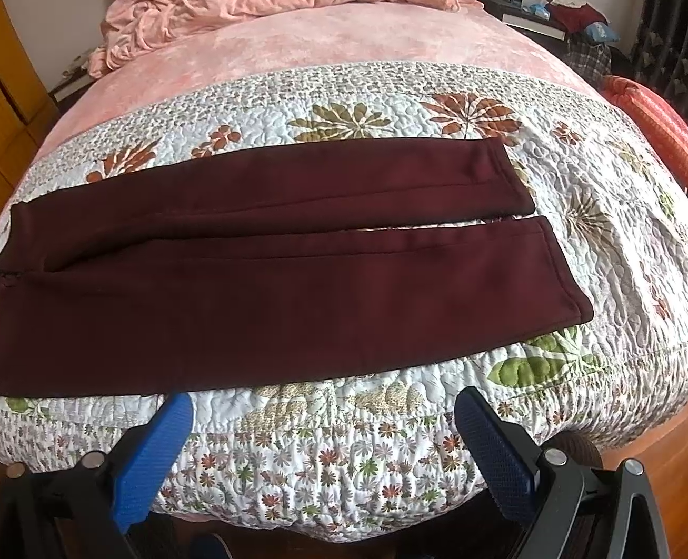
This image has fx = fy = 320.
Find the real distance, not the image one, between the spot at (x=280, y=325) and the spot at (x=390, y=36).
roughly 32.4 in
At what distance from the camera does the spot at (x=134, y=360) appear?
roughly 10.5 in
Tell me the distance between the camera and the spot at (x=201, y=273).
roughly 12.4 in
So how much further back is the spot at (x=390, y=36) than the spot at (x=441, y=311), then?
roughly 15.7 in
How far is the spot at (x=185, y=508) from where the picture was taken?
roughly 8.2 in
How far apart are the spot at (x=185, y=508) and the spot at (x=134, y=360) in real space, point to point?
roughly 6.0 in
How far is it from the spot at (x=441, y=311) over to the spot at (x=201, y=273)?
roughly 9.5 in
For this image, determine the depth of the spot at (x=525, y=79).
roughly 21.6 in
